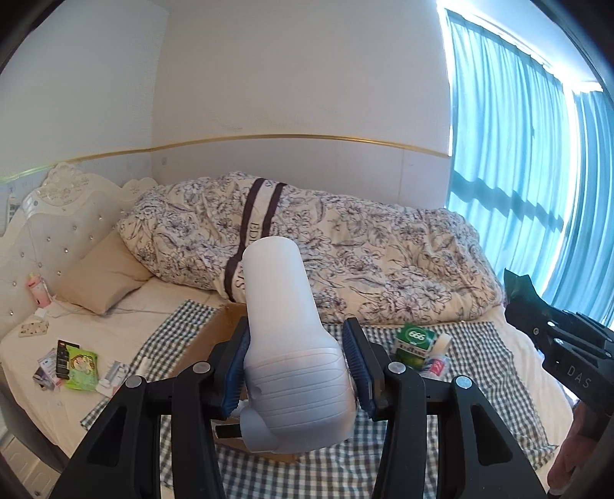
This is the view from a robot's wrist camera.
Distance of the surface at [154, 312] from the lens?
67.3 cm.
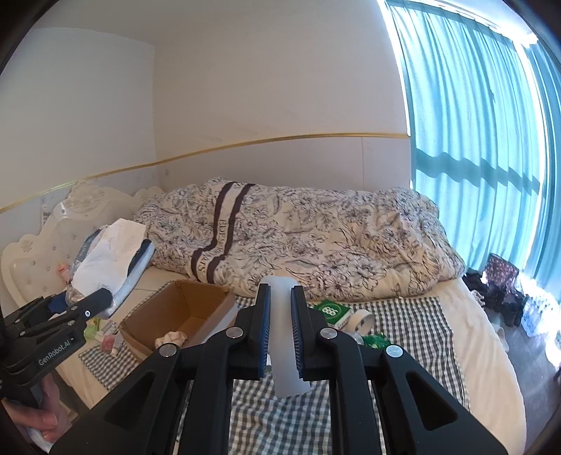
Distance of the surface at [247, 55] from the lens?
117.2 cm.
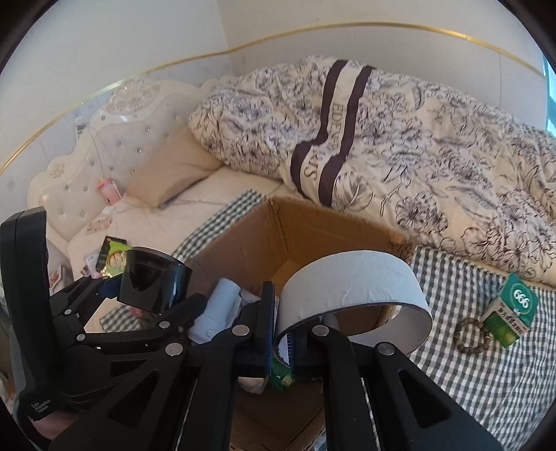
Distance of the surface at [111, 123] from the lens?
73.4 cm.
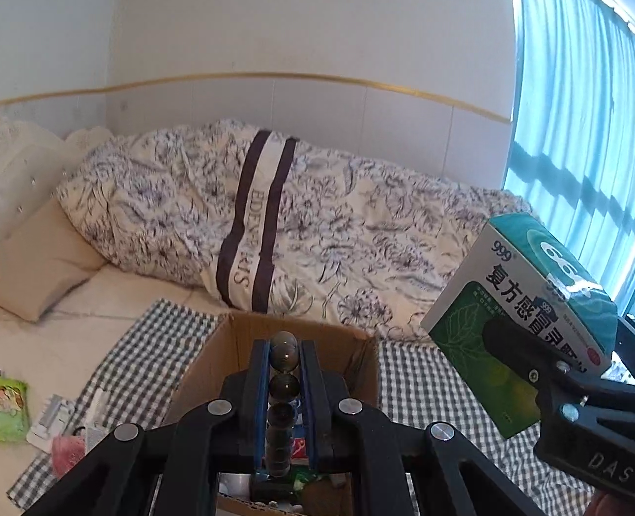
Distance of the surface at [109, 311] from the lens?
57.0 cm.
